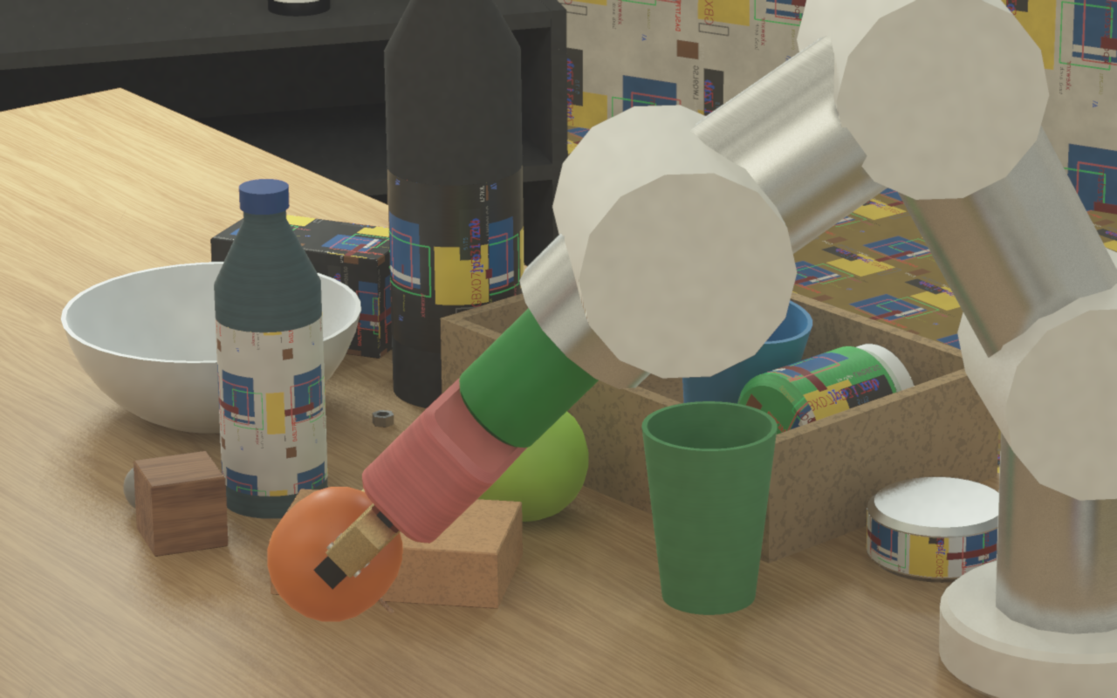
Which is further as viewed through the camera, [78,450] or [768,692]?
[78,450]

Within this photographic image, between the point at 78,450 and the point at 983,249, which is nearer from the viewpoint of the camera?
the point at 983,249

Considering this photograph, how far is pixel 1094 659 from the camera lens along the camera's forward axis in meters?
2.008

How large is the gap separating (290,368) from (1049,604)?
49.8 cm

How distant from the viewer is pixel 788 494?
2210 millimetres

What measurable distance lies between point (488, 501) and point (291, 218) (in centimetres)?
45.1

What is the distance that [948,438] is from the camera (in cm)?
229.6

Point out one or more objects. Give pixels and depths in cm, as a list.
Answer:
- cup (709, 501): 211.2 cm
- nut (382, 418): 242.3 cm

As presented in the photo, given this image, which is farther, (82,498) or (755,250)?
(82,498)

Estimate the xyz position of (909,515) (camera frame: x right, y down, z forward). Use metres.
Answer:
(0.205, 0.097, 2.190)

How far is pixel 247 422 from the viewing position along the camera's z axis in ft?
7.431

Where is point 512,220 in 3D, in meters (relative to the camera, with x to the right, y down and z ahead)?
(-0.030, -0.083, 2.428)

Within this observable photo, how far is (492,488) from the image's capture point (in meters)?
2.242

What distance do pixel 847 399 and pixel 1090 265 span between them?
34.7cm

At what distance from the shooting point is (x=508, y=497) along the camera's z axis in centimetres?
224.2

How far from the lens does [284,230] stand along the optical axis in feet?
7.366

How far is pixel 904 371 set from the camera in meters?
2.333

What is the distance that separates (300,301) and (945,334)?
290.8cm
